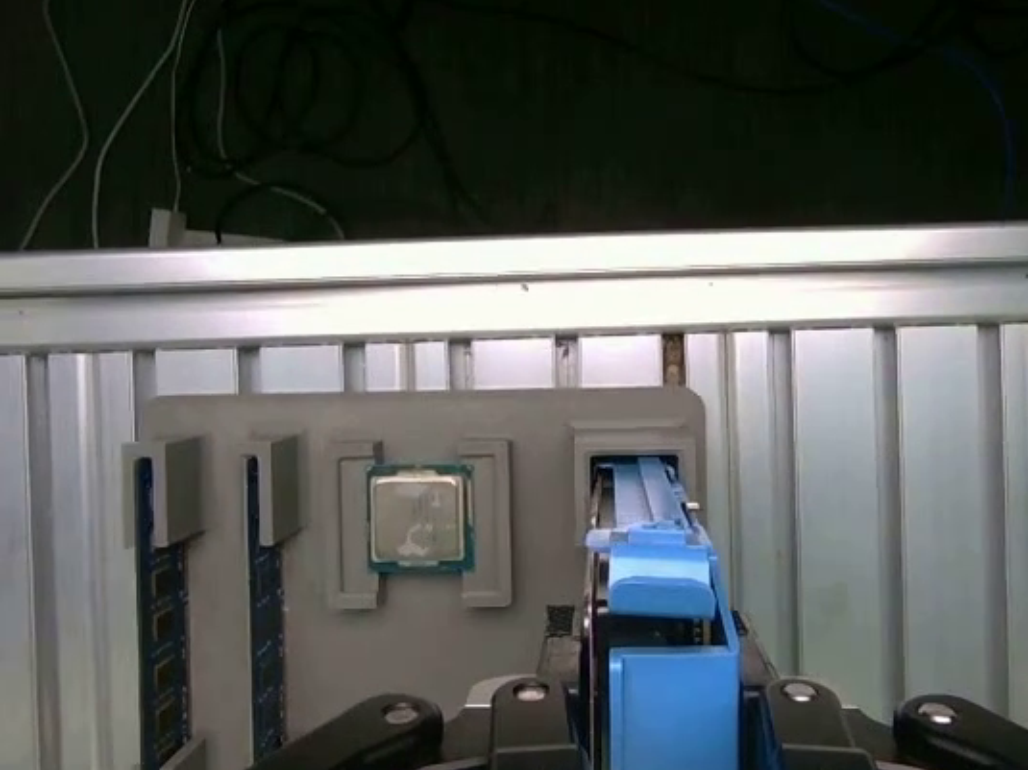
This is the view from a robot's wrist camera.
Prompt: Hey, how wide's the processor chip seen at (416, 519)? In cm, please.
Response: 3.6 cm

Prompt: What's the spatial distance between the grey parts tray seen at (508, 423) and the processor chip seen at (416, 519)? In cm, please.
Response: 4.7 cm

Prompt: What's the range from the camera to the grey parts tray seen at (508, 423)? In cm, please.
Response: 27.8 cm

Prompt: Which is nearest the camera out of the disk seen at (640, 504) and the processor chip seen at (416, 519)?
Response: The disk

